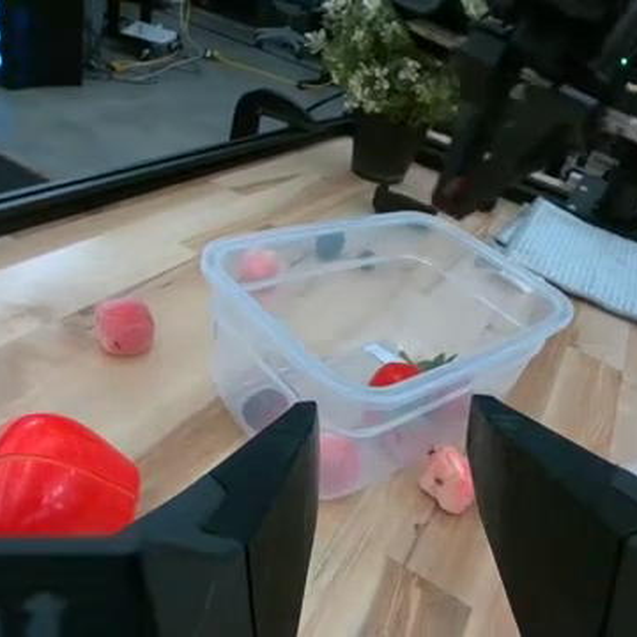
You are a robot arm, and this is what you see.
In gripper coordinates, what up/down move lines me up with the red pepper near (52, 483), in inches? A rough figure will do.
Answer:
Shift 2 inches down.
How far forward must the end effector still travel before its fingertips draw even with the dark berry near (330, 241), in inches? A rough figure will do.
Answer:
Looks like 8 inches.
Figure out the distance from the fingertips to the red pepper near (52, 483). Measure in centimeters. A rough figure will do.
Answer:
My estimate: 13 centimeters.
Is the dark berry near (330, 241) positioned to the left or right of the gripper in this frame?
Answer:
The answer is left.
